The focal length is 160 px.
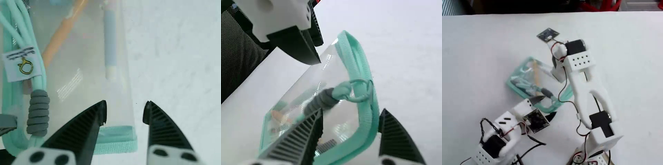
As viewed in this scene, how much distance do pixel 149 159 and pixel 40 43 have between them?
7.54 inches

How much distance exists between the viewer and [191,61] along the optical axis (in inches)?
8.74

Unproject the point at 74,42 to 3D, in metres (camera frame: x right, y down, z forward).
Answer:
(-0.053, -0.054, 0.207)

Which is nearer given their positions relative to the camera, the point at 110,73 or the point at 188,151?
the point at 188,151

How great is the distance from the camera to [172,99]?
243 mm

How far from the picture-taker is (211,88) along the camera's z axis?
0.237m

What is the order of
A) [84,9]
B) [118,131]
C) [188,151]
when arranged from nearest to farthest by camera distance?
[188,151], [118,131], [84,9]

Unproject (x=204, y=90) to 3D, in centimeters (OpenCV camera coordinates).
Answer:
(13.7, 1.2, 23.8)

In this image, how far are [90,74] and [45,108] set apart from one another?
0.096 metres

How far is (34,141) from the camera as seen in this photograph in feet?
0.415

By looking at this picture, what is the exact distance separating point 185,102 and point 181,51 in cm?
8.2

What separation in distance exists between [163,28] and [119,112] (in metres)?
0.137

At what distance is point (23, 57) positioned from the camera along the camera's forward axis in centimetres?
15.3

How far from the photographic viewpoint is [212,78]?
23.2 cm

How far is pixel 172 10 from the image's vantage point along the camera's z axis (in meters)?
0.196

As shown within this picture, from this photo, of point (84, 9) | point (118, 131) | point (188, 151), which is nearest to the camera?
point (188, 151)

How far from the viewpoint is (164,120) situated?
0.105 meters

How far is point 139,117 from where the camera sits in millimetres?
251

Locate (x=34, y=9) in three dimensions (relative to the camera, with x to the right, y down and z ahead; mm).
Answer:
(-98, -90, 190)

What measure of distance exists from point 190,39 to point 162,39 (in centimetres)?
3.8

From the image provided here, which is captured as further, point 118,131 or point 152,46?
point 152,46

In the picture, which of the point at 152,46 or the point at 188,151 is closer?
the point at 188,151

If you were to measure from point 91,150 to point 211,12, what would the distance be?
0.710ft
